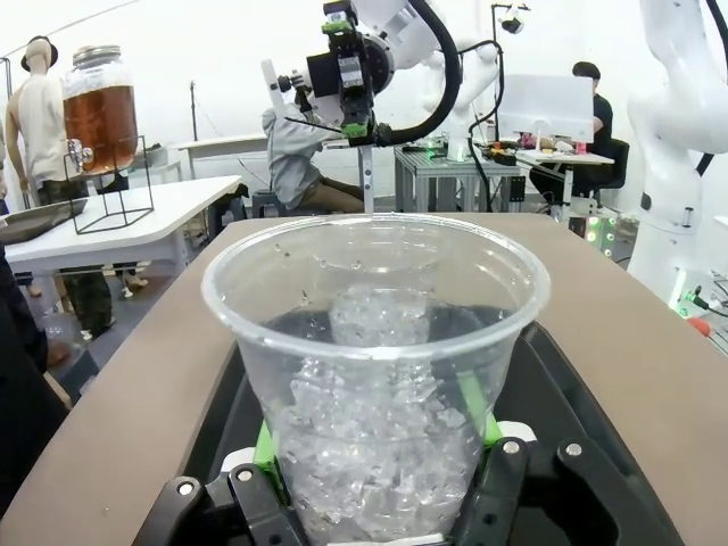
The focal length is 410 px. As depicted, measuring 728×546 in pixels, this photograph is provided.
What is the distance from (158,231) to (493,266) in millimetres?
684

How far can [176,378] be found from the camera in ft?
1.020

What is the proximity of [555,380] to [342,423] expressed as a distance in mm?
257

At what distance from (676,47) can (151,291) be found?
2.885 meters

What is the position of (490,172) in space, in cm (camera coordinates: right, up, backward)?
(67.8, 58.1, -210.8)

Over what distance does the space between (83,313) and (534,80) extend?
2.848 metres

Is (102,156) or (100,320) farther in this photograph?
(100,320)

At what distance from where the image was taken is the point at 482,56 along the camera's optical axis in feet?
6.044

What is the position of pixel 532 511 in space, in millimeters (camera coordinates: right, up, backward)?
(91, -126, -187)

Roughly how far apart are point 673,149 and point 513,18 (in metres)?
2.213

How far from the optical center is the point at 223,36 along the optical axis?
3.256 m

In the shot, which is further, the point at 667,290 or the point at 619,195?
the point at 619,195

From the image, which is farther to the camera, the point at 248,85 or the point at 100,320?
the point at 248,85

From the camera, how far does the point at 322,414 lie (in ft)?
0.275

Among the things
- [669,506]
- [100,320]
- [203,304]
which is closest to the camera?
[669,506]

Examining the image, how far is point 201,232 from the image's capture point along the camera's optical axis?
109.88 inches

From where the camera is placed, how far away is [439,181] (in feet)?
7.651

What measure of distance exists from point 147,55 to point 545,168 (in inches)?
148.42

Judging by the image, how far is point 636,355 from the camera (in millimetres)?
311

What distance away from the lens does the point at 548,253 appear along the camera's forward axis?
538 millimetres

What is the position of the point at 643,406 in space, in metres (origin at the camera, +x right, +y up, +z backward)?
(0.210, -0.096, -0.252)

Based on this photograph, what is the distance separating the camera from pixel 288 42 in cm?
330.1

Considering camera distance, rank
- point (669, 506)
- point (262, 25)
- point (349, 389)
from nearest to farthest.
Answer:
point (349, 389)
point (669, 506)
point (262, 25)
